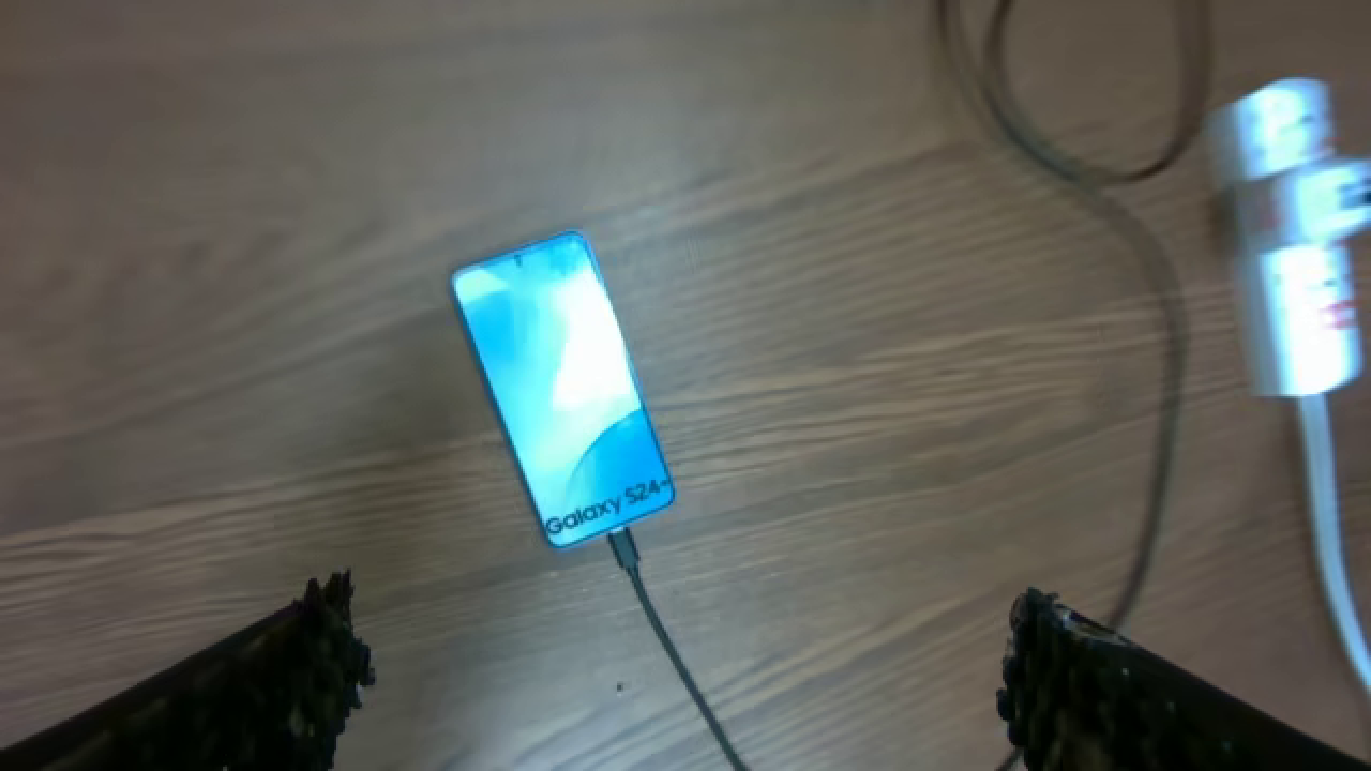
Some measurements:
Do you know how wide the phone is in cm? 7.4
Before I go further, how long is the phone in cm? 15.8
